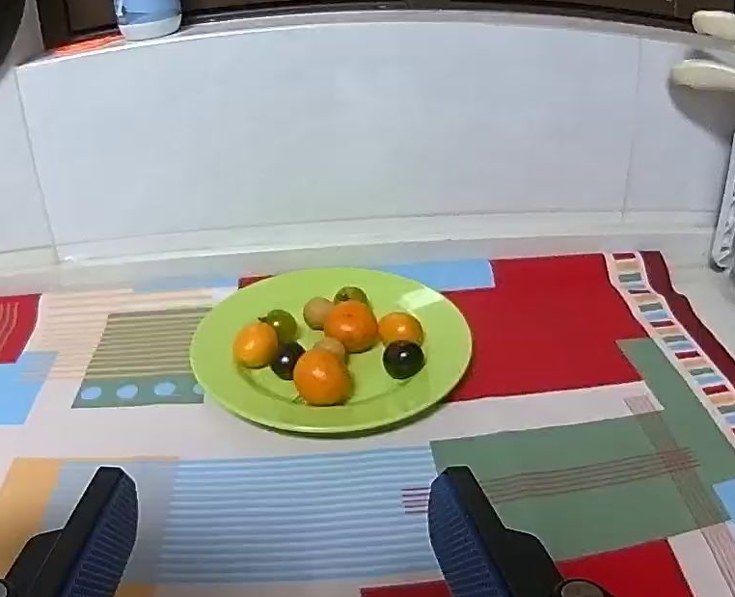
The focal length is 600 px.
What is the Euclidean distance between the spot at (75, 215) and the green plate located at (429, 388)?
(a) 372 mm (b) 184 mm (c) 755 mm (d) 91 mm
(a) 372 mm
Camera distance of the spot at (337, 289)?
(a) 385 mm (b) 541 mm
(b) 541 mm
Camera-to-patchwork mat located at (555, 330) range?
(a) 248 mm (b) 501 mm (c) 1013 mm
(b) 501 mm
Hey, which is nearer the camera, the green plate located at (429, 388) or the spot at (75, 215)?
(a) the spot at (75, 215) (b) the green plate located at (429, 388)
(b) the green plate located at (429, 388)
